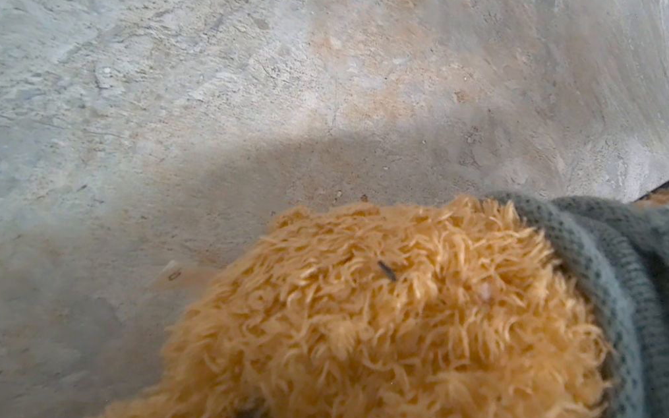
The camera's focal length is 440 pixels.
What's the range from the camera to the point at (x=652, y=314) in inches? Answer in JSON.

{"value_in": 3.5}

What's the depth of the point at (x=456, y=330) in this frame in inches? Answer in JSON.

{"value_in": 3.4}

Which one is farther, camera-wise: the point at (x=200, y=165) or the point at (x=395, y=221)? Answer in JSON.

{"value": "point at (x=200, y=165)"}

